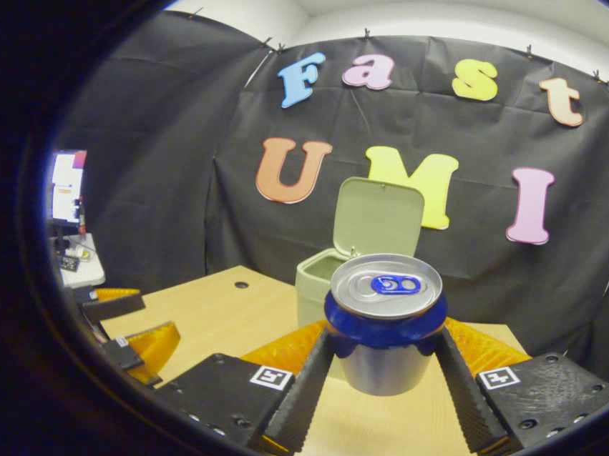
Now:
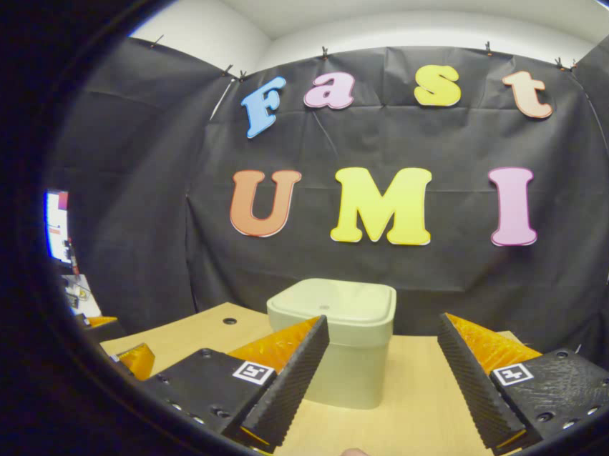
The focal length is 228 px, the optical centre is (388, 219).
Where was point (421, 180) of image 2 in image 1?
[448, 167]
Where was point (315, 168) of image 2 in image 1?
[346, 143]
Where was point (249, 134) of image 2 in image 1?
[283, 104]
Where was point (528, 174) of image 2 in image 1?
[550, 178]
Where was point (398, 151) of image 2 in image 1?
[429, 137]
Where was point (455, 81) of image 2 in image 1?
[493, 78]
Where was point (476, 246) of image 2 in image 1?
[491, 238]
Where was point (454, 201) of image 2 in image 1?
[476, 192]
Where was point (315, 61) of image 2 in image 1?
[356, 42]
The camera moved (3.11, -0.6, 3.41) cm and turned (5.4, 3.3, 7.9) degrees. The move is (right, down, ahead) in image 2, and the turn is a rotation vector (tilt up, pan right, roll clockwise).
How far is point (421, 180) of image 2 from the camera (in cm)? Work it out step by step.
Match in image 1: (448, 167)
Lens distortion: too large to triangulate
Depth by eye ≈ 80.0 cm
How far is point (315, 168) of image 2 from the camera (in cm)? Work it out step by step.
Match in image 1: (346, 143)
Lens distortion: too large to triangulate
Depth by eye ≈ 85.1 cm
